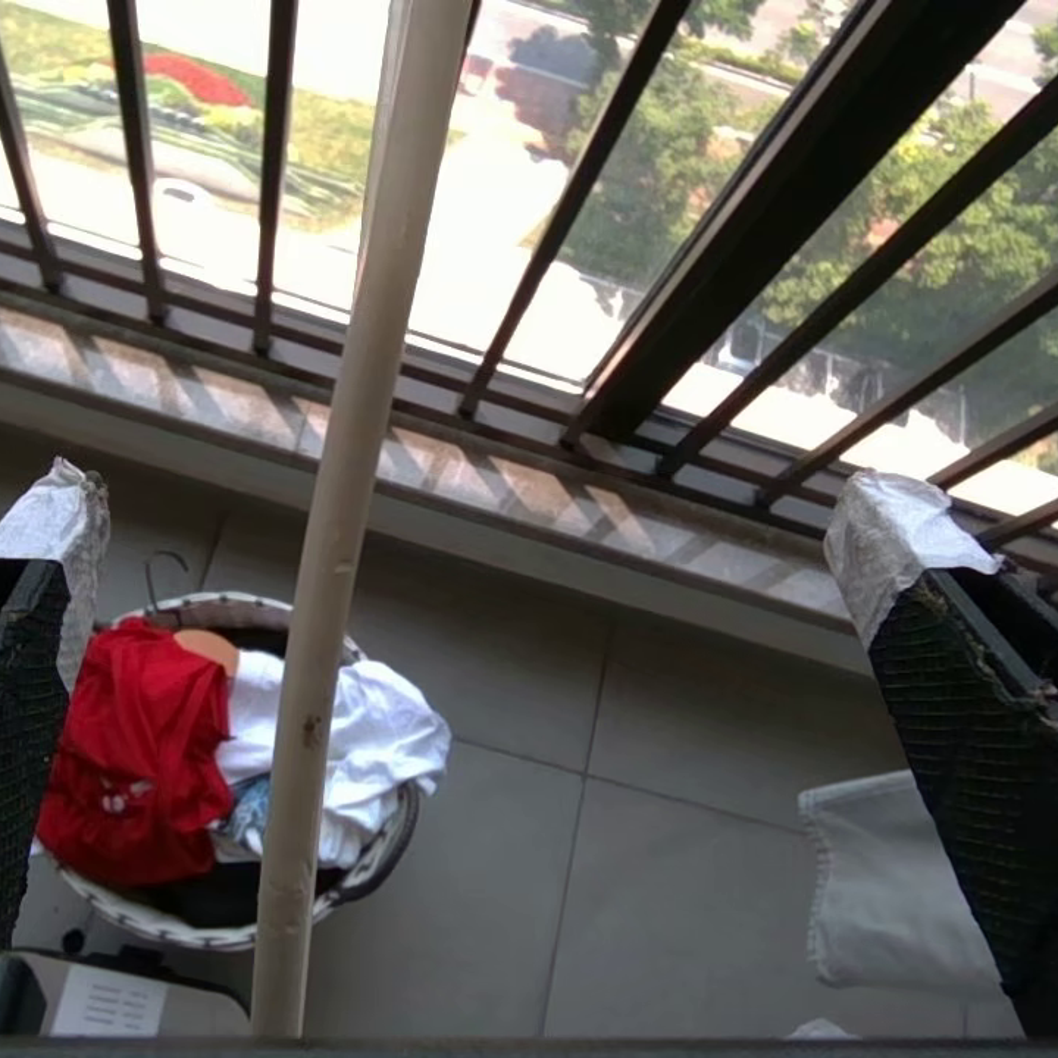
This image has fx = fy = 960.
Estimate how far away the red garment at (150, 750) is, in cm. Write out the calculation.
True size ≈ 23.2 cm
Edges: (113, 884), (180, 647)
Apparent size = sqrt((180 - 113)^2 + (884 - 647)^2) = 246 px
Distance from the camera = focal length * true size / apparent size = 960 * 23.2 / 246 = 90.5 cm
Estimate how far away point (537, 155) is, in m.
0.776
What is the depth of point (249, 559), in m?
1.353
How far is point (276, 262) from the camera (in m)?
0.998
